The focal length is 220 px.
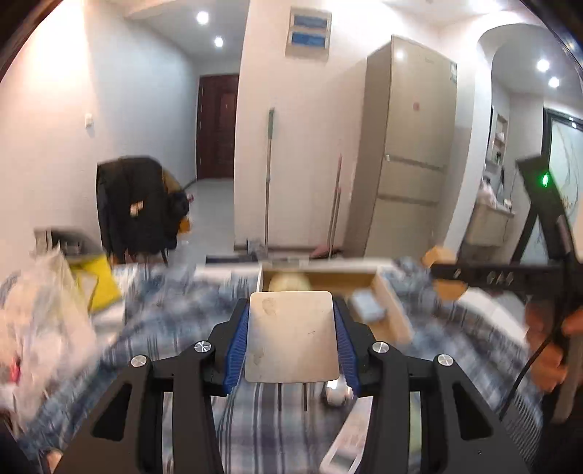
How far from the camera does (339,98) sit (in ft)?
4.523

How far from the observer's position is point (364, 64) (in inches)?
48.38

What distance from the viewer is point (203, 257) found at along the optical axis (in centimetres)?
178.9

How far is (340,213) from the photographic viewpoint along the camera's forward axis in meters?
1.812

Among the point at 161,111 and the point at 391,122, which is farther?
the point at 161,111

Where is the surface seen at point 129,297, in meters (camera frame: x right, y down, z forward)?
(-0.295, 0.093, 0.322)

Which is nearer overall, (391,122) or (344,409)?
(344,409)

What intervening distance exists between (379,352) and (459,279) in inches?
5.91

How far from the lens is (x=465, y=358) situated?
276 millimetres

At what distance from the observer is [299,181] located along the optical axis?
5.460ft

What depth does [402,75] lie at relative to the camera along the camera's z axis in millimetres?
892

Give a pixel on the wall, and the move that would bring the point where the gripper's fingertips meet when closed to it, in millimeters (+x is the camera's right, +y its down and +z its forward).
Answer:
(297, 175), offset (49, -573, 1509)

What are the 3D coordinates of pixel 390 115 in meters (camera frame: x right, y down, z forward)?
(0.564, -0.743, 1.029)

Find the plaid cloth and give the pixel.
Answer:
[175,328]

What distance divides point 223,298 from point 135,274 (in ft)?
0.704

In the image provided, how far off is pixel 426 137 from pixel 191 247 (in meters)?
2.045

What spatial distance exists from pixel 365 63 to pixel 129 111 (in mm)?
2261

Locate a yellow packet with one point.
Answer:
(98, 284)

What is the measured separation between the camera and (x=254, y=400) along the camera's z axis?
23.1cm

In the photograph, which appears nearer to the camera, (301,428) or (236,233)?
(301,428)
